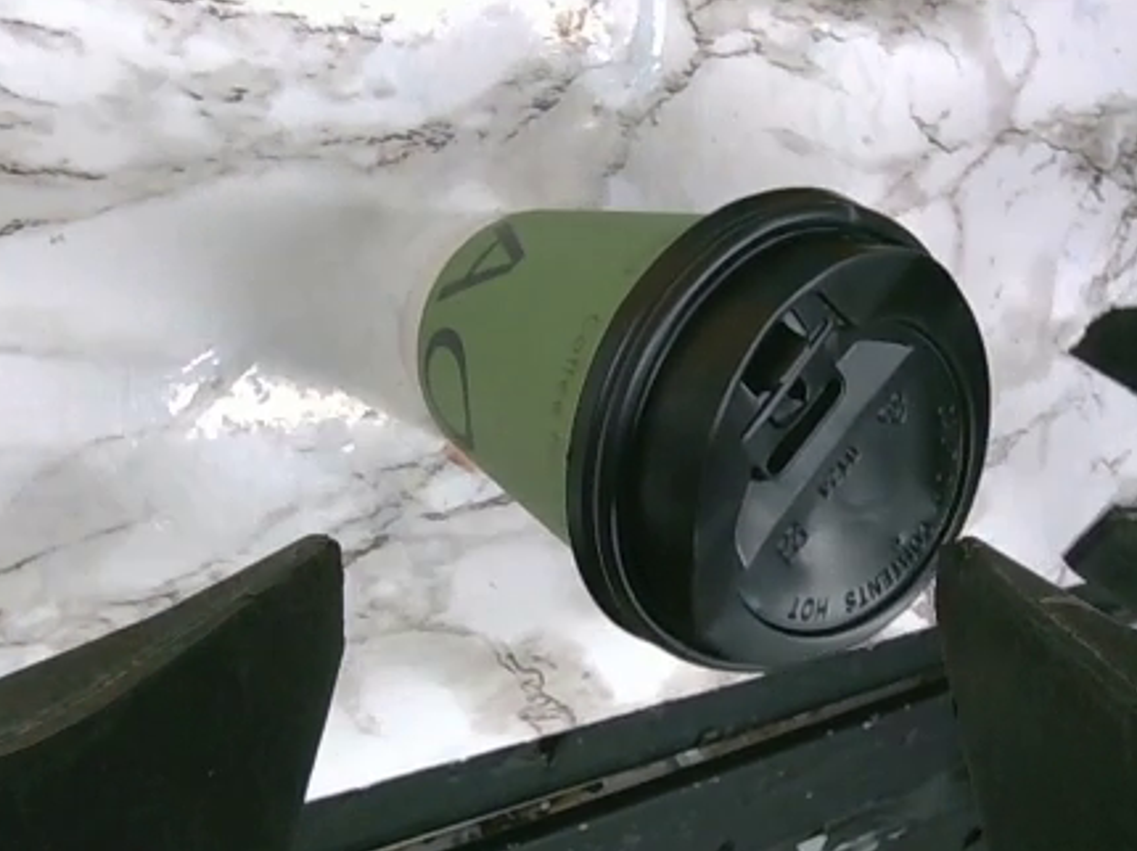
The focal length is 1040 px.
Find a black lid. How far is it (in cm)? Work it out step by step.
Pixel: (778, 437)
Edge pixels: (679, 650), (883, 218)
Size in the image = sqrt((883 - 679)**2 + (650 - 218)**2) = 478 px
Physical size ~ 8.2 cm
Distance = focal length * physical size / size in the image = 1040 * 8.2 / 478 = 17.8 cm
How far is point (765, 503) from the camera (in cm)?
17.2
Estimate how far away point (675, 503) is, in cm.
16.2
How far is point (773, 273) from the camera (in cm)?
16.4
